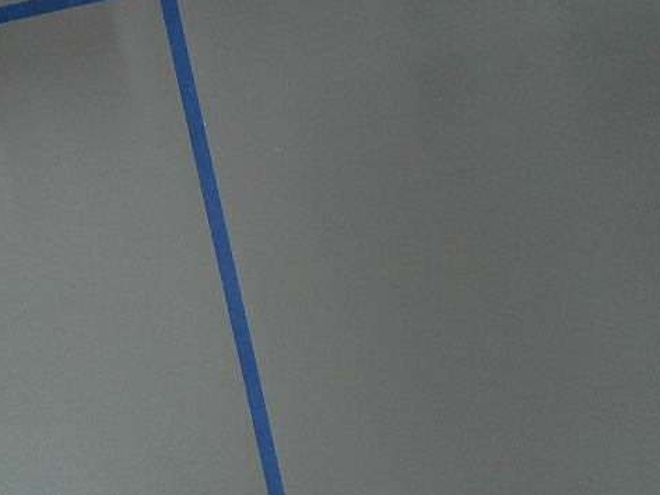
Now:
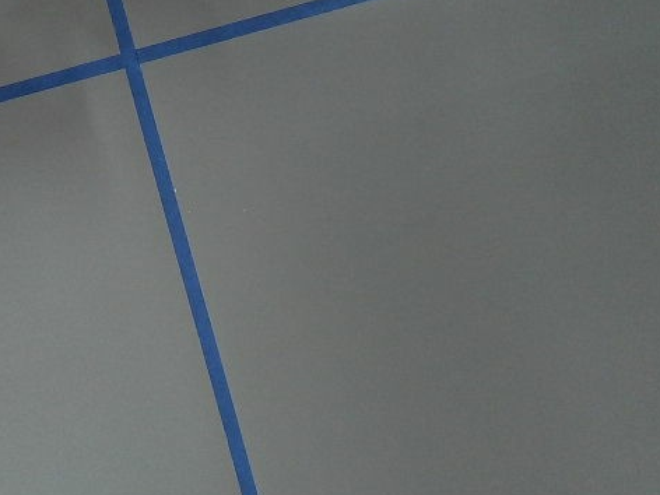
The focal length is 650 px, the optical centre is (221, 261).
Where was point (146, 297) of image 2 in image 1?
[168, 235]
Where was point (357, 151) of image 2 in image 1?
[400, 93]
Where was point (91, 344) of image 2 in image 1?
[109, 282]
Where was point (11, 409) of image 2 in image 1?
[23, 344]
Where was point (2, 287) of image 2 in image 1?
[17, 217]
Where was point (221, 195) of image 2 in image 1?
[254, 131]
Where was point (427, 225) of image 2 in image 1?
[468, 176]
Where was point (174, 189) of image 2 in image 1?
[203, 123]
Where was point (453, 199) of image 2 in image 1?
[498, 149]
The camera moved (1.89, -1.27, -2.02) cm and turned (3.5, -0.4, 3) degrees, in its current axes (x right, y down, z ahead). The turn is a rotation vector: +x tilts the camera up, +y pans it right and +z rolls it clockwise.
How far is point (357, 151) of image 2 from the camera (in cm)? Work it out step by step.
Same point in image 1: (400, 93)
Lens distortion: small
Corrected for the turn = (400, 93) rotated by (-3.5, 0.4, -3) degrees = (394, 125)
Shift in x = 394 − 357 = 37 px
Pixels from centre = 394 − 221 = 173 px
Depth = (focal length × move right − pixels from centre × move ahead) / shift = (650 × 1.89 − 173 × (-2.02)) / 37 = (1228.5 − (-349.46)) / 37 = 1577.96 / 37 = 42.6 cm
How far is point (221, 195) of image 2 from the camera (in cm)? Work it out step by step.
Same point in image 1: (254, 131)
Lens distortion: small
Corrected for the turn = (254, 131) rotated by (-3.5, 0.4, -3) degrees = (252, 170)
Shift in x = 252 − 221 = 31 px
Pixels from centre = 252 − 221 = 31 px
Depth = (focal length × move right − pixels from centre × move ahead) / shift = (650 × 1.89 − 31 × (-2.02)) / 31 = (1228.5 − (-62.62)) / 31 = 1291.12 / 31 = 41.6 cm
